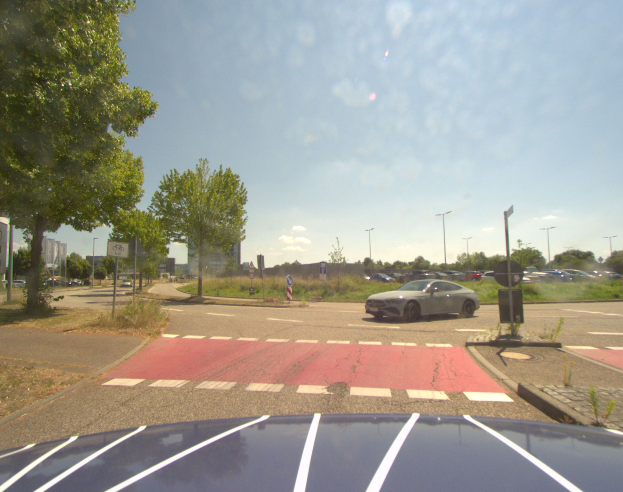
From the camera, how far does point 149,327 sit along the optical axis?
27.0ft

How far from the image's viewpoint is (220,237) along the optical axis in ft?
65.9

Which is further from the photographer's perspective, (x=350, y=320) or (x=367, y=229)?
(x=367, y=229)

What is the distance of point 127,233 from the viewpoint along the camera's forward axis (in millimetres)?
28172

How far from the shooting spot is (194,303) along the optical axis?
18909 mm

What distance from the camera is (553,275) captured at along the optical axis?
25801 mm

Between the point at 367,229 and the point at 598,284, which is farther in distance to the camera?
the point at 367,229

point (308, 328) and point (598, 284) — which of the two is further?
point (598, 284)

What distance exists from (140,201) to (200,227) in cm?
631

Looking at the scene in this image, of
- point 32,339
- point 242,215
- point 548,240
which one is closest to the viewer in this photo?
point 32,339

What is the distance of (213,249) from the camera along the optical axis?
20380 mm

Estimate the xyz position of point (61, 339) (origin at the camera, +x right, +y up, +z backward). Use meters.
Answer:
(-6.27, -2.37, -7.28)

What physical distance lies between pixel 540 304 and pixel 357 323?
1488 cm

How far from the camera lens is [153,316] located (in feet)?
28.6

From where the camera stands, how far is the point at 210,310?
14571 millimetres

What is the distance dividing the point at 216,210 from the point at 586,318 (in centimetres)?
1913

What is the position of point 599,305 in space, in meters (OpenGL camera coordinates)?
(16.51, -3.41, -16.11)

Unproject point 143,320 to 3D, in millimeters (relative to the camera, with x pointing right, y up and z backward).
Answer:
(-4668, -2086, -8062)

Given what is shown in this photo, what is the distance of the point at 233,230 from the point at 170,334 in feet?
48.9

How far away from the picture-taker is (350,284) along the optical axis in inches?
936

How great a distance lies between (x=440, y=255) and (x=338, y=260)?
24883 millimetres

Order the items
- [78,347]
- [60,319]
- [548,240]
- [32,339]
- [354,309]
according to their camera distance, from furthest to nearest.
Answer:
1. [548,240]
2. [354,309]
3. [60,319]
4. [32,339]
5. [78,347]

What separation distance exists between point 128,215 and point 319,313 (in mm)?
9703
